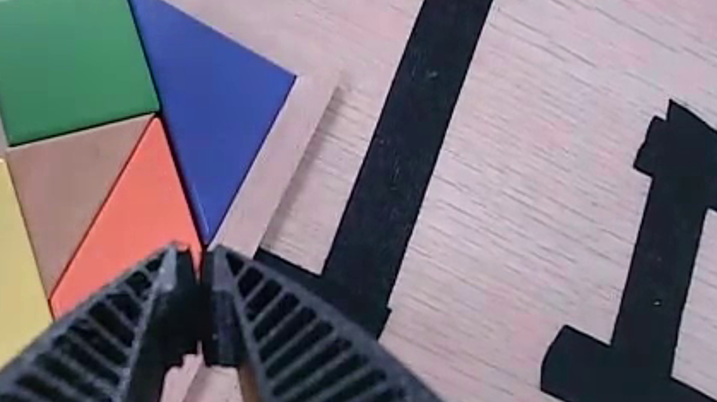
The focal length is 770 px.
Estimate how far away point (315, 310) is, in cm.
10.8
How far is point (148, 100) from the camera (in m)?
0.184
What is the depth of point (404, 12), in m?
0.215
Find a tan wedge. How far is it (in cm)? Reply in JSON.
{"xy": [71, 195], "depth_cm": 17.4}
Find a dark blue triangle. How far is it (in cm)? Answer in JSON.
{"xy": [206, 100], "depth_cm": 18.8}
